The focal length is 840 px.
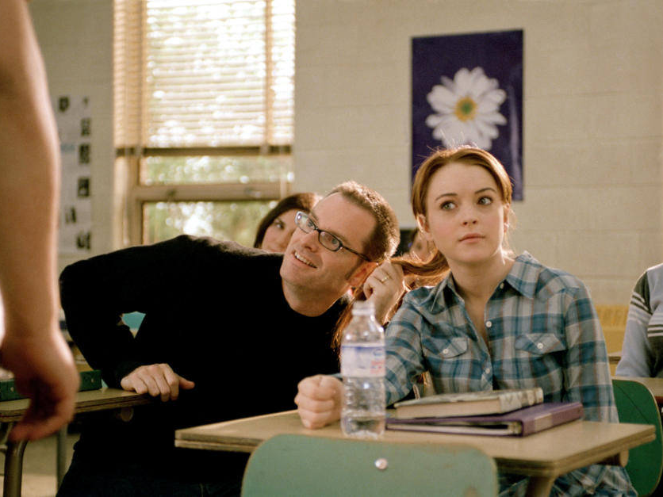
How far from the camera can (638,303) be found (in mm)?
2732

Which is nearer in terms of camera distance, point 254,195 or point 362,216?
point 362,216

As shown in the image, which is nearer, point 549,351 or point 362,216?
point 549,351

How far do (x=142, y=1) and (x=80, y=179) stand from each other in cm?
125

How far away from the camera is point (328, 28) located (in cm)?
509

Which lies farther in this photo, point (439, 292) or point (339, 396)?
point (439, 292)

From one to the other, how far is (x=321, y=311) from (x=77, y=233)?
3.92 metres

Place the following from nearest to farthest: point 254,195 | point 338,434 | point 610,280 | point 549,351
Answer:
1. point 338,434
2. point 549,351
3. point 610,280
4. point 254,195

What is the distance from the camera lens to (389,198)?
4.94 meters

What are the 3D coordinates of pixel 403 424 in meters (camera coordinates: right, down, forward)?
(0.12, 0.28, 1.35)

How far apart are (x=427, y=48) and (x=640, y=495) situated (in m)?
3.48

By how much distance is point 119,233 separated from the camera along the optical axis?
558 cm

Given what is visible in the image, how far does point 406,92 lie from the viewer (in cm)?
495

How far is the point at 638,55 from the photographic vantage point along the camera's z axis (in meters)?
4.48

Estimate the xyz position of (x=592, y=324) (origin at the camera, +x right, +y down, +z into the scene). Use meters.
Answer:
(0.50, 0.15, 1.62)

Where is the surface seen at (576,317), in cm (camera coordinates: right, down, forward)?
(47, 13, 162)

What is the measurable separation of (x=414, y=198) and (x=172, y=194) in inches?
155

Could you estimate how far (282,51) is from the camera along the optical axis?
17.5 feet

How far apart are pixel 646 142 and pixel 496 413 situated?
3568 millimetres

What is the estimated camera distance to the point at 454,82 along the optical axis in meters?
4.86

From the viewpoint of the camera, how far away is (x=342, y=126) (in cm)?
509

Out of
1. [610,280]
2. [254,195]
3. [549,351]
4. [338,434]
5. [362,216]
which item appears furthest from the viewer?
[254,195]

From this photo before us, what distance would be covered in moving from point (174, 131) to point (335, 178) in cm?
122
